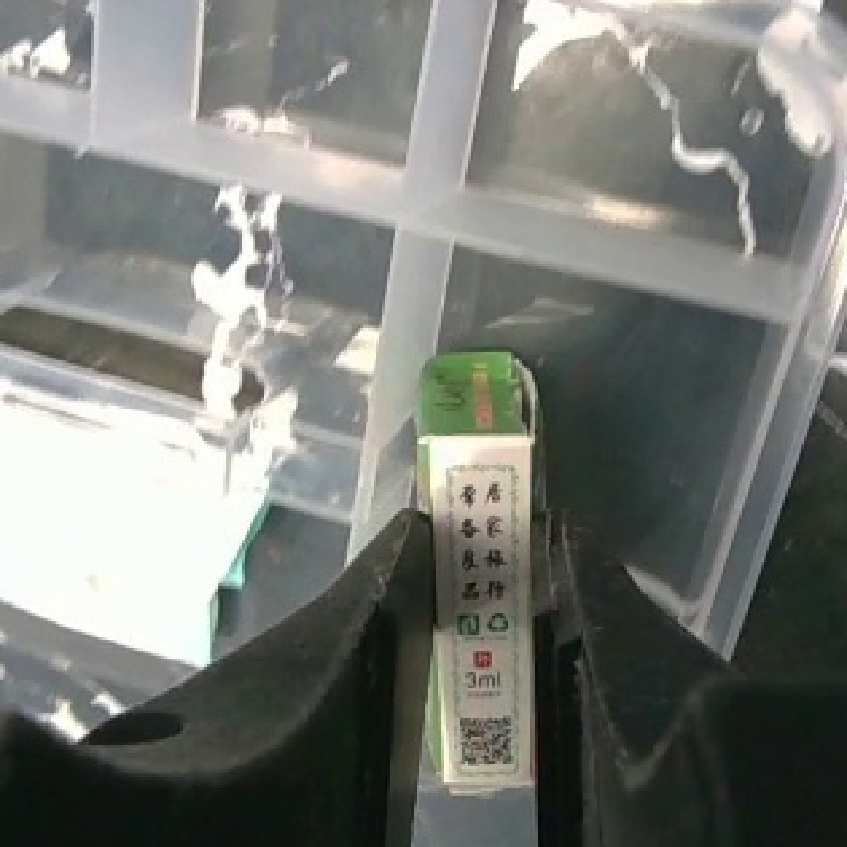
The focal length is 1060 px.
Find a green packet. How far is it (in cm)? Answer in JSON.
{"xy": [477, 415], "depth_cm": 14.8}
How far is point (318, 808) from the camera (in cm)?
6.6
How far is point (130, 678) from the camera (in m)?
0.213
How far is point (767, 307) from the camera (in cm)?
16.0
